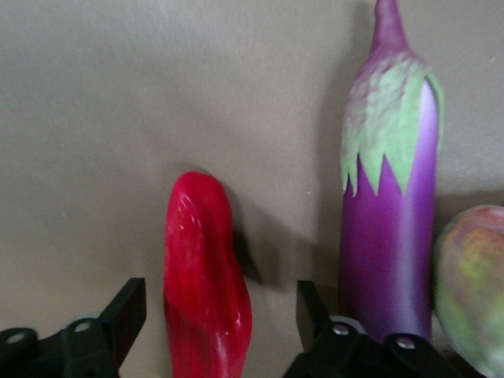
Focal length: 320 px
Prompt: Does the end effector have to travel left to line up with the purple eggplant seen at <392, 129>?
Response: No.

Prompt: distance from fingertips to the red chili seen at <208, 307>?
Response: Approx. 1.4 in.

